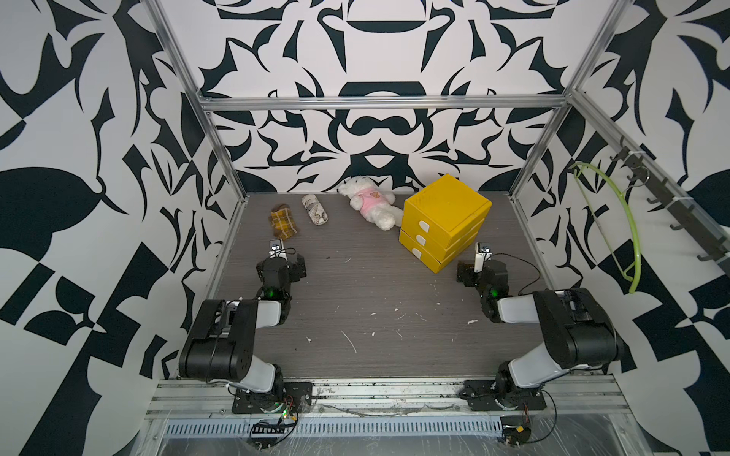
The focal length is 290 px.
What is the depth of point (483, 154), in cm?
113.5
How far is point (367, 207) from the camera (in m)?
1.07
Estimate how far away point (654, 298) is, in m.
0.67
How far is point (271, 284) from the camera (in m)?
0.72
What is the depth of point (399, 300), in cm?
92.9
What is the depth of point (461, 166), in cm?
118.0
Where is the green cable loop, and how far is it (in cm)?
(635, 278), 67.6 cm
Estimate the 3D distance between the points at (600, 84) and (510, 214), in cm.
52.4
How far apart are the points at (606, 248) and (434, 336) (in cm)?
52.1
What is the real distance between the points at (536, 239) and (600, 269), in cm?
32.4
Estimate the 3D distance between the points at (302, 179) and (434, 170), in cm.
55.2
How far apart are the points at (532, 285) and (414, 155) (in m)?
0.63
